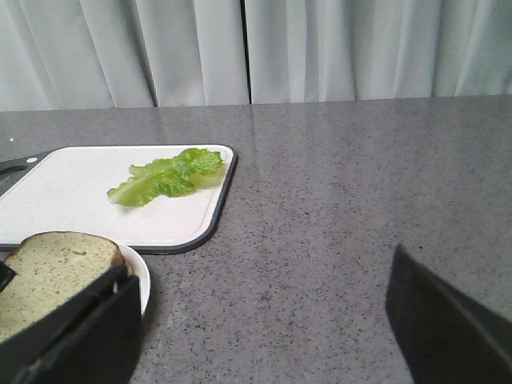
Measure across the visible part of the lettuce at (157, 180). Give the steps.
True span ~ 15.2 cm
Endpoints: (107, 195), (222, 161)
Span in pixels = sqrt((222 - 107)**2 + (195 - 161)**2) = 120 px
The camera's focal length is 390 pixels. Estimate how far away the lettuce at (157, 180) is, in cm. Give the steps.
Depth = focal length * true span / span in pixels = 390 * 15.2 / 120 = 49.4 cm
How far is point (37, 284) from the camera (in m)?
0.34
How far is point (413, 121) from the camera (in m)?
0.65
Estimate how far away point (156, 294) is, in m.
0.38
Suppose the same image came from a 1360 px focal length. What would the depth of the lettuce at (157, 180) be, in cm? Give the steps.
Depth = focal length * true span / span in pixels = 1360 * 15.2 / 120 = 172.3 cm
